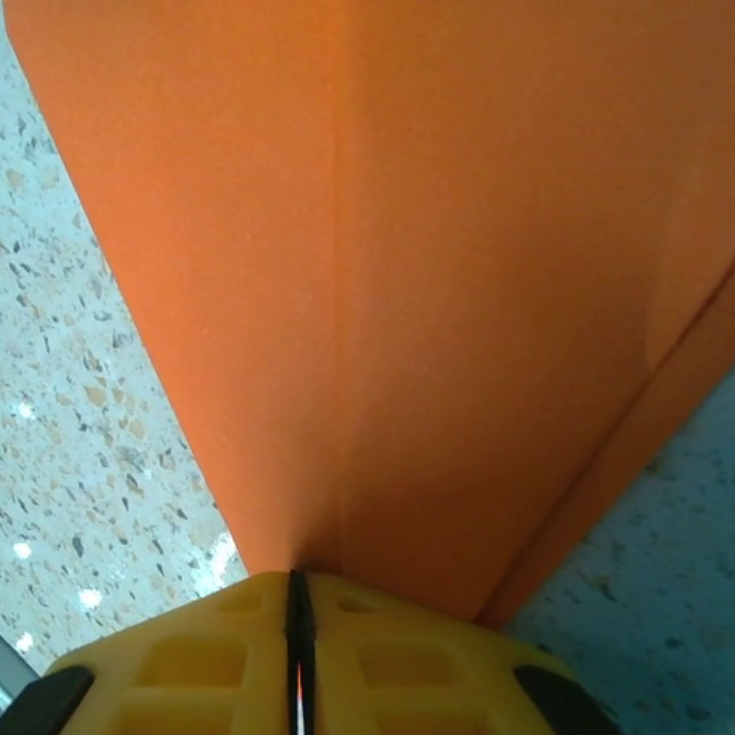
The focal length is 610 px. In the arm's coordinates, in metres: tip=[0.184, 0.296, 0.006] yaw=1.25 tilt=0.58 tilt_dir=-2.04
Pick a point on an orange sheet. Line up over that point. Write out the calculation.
Orange sheet: at (420, 240)
Going straight down, the gripper lands at: (302, 602)
Error right in the image ≈ 0.016 m
Error up in the image ≈ 0.057 m
Image right, in the arm's axes = (cos(yaw), sin(yaw)) = (cos(1.25), sin(1.25)) = (0.315, 0.949)
Image up, in the arm's axes = (-sin(yaw), cos(yaw)) = (-0.949, 0.315)
Move = error right × image right + error up × image up = 0.016 × (0.315, 0.949) + 0.057 × (-0.949, 0.315) = (-0.049, 0.033) m
Goal = tip + move = (0.184, 0.296) + (-0.049, 0.033) = (0.135, 0.329) m
Distance to move = √((-0.049)² + 0.033²) = 0.059 m
Lined up to begin with (within 0.02 m)? 0.059 ≥ 0.02, so no
